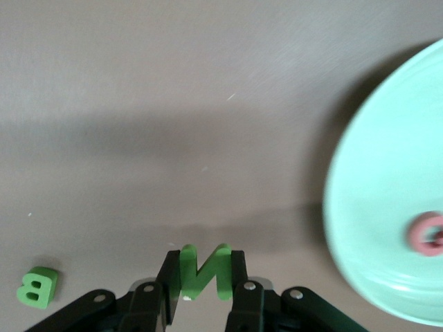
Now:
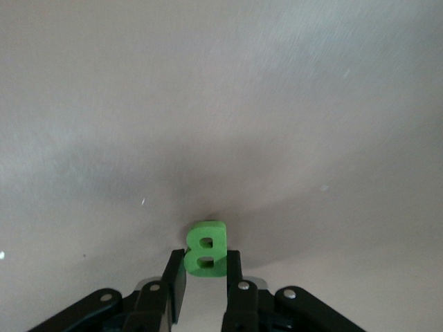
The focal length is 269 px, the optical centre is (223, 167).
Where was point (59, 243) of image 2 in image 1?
out of view
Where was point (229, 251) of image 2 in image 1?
on the gripper
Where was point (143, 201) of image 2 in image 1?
[29, 213]
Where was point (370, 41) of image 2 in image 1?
[228, 150]
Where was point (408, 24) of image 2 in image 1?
[258, 146]
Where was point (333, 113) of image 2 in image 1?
[189, 193]
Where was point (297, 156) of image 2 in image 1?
[156, 215]
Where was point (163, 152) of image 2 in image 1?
[53, 182]
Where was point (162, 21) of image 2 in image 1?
[72, 85]
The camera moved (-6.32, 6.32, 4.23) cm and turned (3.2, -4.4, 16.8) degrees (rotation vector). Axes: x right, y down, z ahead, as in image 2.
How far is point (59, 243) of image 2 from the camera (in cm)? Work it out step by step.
Match in image 1: out of view, so can't triangulate
Estimated depth ≈ 17.0 cm
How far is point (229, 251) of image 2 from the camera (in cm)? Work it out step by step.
Match in image 1: it moves with the camera, so can't triangulate
Estimated depth ≈ 15.4 cm
